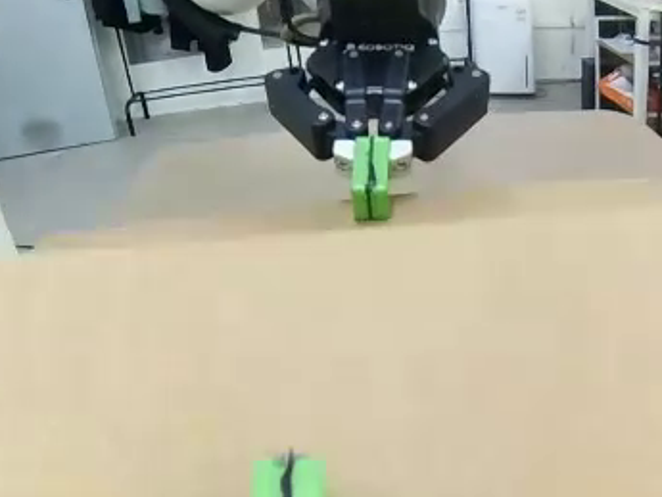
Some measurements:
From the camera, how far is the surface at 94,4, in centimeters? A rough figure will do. Approximately 340 centimeters.
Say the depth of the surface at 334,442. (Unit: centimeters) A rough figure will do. Approximately 18 centimeters.
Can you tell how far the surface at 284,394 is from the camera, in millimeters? Approximately 192 millimeters.
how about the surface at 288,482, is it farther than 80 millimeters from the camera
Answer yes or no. Yes.
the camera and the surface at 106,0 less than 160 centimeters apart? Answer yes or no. No.
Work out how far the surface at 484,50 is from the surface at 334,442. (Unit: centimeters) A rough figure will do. Approximately 377 centimeters.
